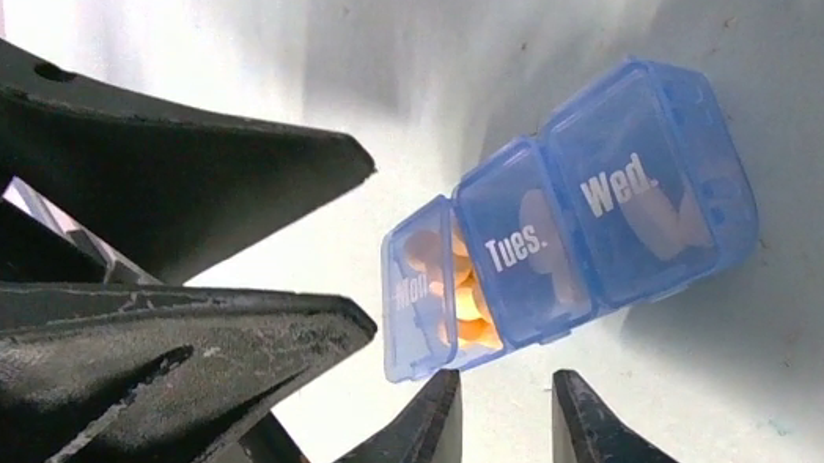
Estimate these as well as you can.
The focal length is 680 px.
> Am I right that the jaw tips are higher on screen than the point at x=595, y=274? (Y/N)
N
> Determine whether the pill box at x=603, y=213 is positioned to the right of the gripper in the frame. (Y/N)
Y
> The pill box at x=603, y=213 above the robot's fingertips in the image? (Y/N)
Y
